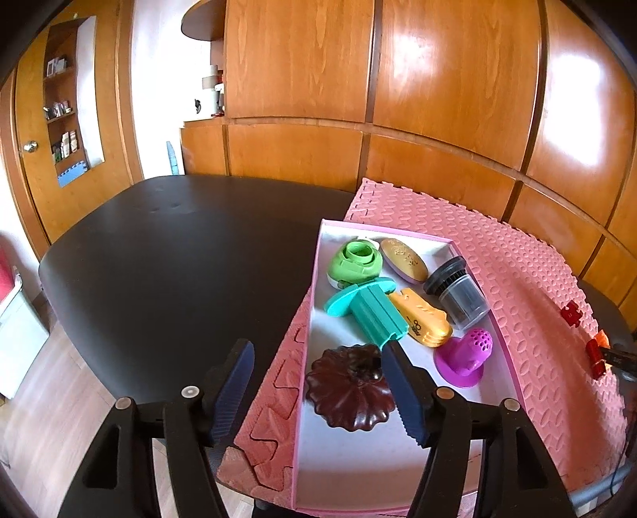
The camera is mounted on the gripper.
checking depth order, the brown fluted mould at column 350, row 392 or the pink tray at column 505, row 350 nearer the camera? brown fluted mould
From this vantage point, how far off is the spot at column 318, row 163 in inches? 22.2
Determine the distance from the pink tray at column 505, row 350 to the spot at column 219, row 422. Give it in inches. 9.5
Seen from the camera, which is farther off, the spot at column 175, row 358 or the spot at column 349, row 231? spot at column 349, row 231
